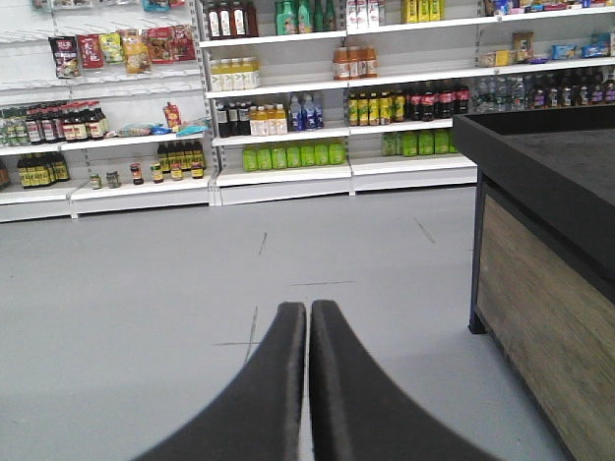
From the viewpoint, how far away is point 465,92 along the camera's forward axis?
3.08 m

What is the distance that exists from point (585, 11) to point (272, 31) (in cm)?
183.0

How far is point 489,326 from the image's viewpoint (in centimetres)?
150.4

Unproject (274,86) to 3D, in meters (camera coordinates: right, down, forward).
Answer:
(-0.218, -0.935, 3.121)

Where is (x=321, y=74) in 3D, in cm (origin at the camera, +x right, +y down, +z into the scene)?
(8.9, -103.2, 318.3)

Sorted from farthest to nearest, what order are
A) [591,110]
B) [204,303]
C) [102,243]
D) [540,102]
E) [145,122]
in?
[145,122], [540,102], [102,243], [204,303], [591,110]

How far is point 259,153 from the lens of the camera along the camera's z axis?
3177 mm

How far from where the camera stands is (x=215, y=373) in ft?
5.16

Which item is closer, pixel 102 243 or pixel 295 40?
pixel 102 243

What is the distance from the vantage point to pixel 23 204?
3075 mm

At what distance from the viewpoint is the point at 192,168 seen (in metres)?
3.22

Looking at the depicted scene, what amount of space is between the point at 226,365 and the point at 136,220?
1646 mm

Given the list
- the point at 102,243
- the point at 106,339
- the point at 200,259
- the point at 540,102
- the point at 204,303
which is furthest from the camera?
the point at 540,102

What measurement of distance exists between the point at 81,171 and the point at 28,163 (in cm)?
32.1

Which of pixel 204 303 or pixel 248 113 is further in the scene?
pixel 248 113

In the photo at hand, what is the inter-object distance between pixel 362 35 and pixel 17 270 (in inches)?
93.73

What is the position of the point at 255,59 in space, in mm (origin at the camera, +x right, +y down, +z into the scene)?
(-323, -1057, 2980)

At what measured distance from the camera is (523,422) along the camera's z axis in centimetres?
129.6

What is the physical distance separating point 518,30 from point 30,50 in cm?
310.3

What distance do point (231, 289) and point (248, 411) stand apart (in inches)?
80.27

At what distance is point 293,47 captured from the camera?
122.18 inches

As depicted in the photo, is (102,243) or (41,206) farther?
(41,206)

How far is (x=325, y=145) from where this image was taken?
10.426ft
